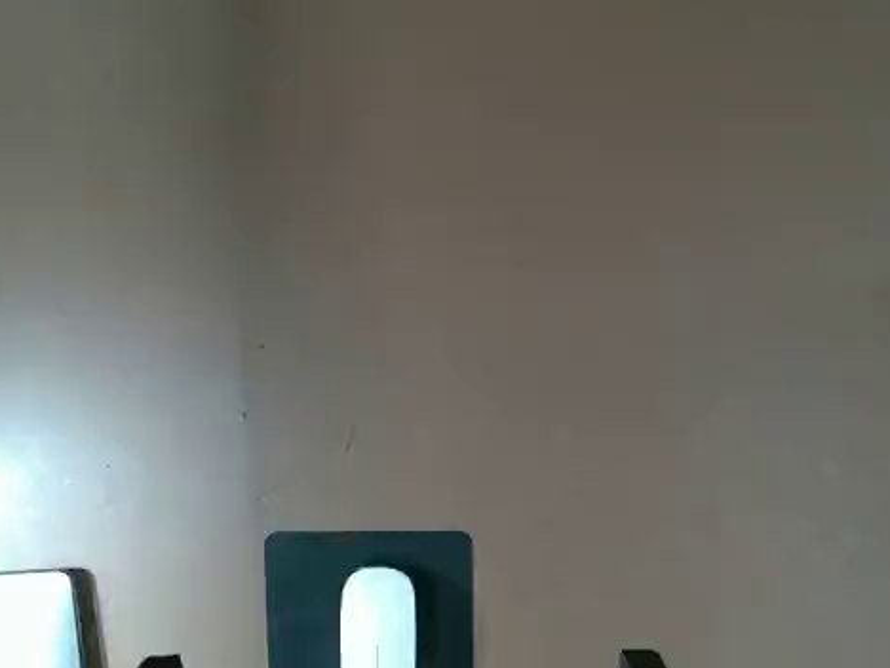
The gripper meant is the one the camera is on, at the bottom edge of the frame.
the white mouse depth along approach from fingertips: 39.2 cm
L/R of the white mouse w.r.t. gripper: Left
